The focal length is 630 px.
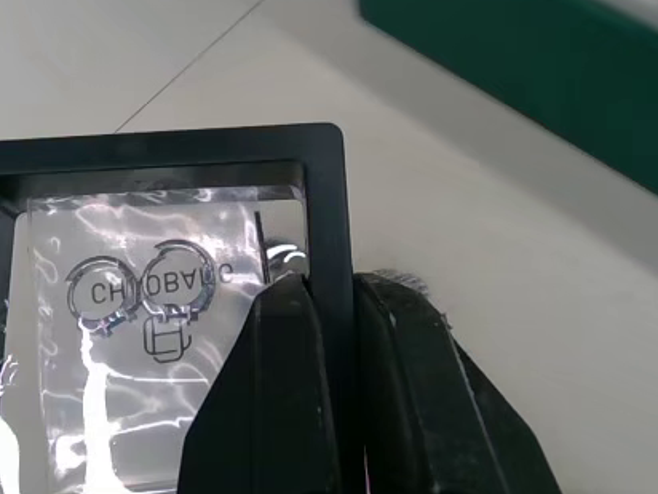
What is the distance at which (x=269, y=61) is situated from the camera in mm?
239

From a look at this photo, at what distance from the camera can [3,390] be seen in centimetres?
10.2

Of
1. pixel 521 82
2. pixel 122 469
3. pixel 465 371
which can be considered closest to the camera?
pixel 465 371

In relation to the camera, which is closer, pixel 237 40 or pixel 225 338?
pixel 225 338

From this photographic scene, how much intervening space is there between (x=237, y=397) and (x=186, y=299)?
0.040m

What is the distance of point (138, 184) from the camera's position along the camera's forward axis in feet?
0.350

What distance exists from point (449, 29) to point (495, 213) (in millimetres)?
62

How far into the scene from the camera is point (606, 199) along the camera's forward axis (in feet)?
0.684

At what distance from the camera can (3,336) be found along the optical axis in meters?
0.105

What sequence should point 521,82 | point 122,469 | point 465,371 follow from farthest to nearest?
1. point 521,82
2. point 122,469
3. point 465,371

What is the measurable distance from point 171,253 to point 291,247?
0.021 metres

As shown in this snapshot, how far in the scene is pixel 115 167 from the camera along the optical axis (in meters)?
0.102

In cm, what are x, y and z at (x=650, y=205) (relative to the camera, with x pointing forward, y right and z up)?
(20.7, 10.2, 1.3)

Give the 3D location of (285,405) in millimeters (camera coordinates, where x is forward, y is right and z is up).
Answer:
(65, -5, -16)

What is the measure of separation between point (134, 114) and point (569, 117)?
154 mm

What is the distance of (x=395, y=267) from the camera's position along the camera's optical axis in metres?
0.202

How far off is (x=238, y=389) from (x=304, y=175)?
0.146ft

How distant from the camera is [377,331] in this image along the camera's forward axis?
79 mm

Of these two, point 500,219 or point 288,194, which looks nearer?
point 288,194

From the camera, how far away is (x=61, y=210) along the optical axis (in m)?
0.107

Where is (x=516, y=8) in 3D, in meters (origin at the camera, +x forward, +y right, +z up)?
(0.186, 0.054, 0.069)

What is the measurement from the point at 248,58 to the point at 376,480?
0.645 ft

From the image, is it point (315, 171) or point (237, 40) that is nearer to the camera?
point (315, 171)
